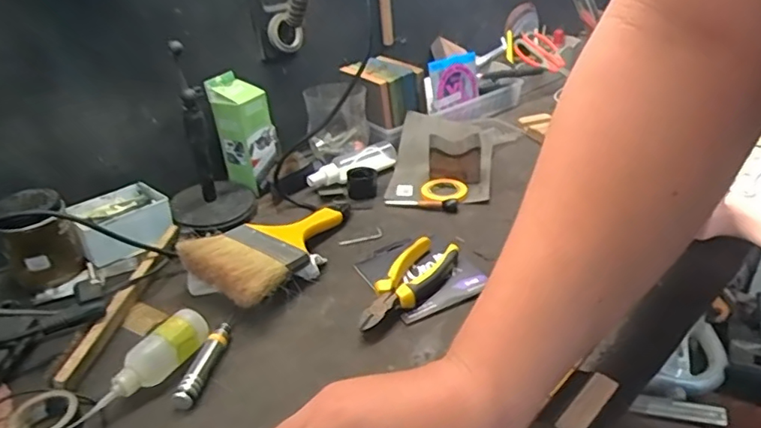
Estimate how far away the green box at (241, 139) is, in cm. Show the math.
Edge pixels: (227, 71), (259, 193)
Real size across the view ≈ 17.1 cm
Size in pixels = sqrt((259 - 227)^2 + (193 - 71)^2) = 126 px
Focal length ≈ 550 px
Depth = focal length * real size / size in pixels = 550 * 17.1 / 126 = 74.6 cm
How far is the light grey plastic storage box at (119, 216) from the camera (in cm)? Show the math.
Edge pixels: (81, 239), (170, 207)
Real size across the view ≈ 11.3 cm
Size in pixels = sqrt((170 - 81)^2 + (239 - 207)^2) = 95 px
Depth = focal length * real size / size in pixels = 550 * 11.3 / 95 = 65.4 cm
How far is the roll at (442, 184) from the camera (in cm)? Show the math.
Edge pixels: (420, 189), (468, 189)
Real size across the view ≈ 6.5 cm
Size in pixels = 468 - 420 = 48 px
Depth = focal length * real size / size in pixels = 550 * 6.5 / 48 = 74.5 cm
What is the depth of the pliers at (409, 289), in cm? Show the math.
Edge pixels: (360, 330), (458, 246)
Real size across the view ≈ 13.1 cm
Size in pixels = sqrt((458 - 360)^2 + (330 - 246)^2) = 129 px
Depth = focal length * real size / size in pixels = 550 * 13.1 / 129 = 55.9 cm
